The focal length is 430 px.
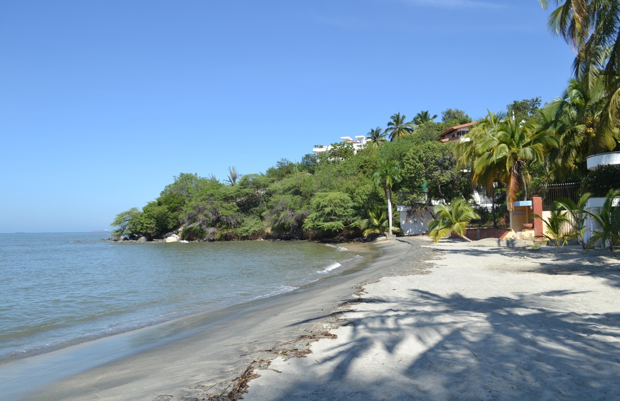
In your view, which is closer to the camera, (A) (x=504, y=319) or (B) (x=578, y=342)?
(B) (x=578, y=342)

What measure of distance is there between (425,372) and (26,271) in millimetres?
26881

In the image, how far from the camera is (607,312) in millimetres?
7035

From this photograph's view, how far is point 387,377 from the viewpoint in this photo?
452 cm

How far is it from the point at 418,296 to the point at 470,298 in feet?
3.33

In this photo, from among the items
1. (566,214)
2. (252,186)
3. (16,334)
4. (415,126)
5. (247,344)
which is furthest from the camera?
(415,126)

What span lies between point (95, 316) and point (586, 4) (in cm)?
1858

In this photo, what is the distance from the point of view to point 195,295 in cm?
1488

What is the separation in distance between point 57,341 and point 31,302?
6.16 meters

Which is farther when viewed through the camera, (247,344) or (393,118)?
(393,118)

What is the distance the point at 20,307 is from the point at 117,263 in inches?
648

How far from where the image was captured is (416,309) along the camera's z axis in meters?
7.69

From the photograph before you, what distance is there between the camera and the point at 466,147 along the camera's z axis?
28328 mm

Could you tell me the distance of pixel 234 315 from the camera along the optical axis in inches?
418

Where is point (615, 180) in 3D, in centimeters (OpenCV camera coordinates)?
(1508, -100, 2120)

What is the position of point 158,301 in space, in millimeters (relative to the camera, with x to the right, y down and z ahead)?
(-4923, 3291, 13961)

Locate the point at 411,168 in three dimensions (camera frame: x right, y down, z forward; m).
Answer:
(8.32, -2.61, 35.19)

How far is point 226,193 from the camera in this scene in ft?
184

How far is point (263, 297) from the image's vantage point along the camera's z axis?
529 inches

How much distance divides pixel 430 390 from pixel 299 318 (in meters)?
4.07

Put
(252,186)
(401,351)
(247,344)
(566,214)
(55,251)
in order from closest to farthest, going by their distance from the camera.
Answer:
1. (401,351)
2. (247,344)
3. (566,214)
4. (55,251)
5. (252,186)

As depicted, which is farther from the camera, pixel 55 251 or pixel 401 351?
pixel 55 251

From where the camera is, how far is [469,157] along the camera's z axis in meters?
27.6
